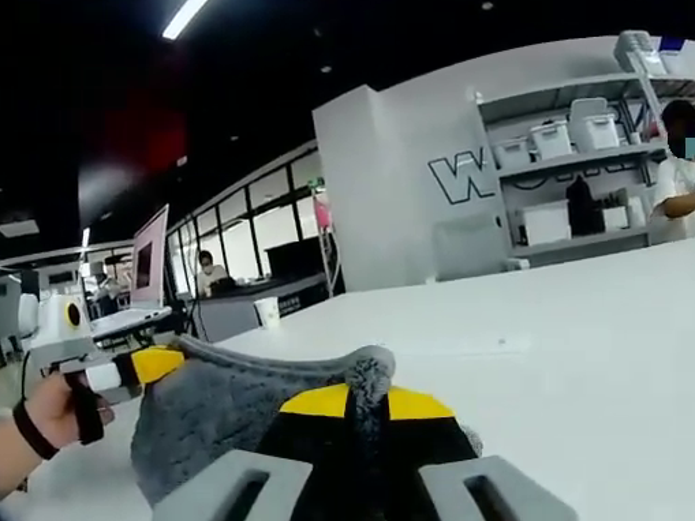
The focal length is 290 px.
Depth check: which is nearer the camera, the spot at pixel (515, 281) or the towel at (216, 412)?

The towel at (216, 412)

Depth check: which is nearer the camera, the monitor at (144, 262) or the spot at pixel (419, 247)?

The monitor at (144, 262)

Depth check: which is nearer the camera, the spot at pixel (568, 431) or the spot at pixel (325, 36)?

The spot at pixel (568, 431)

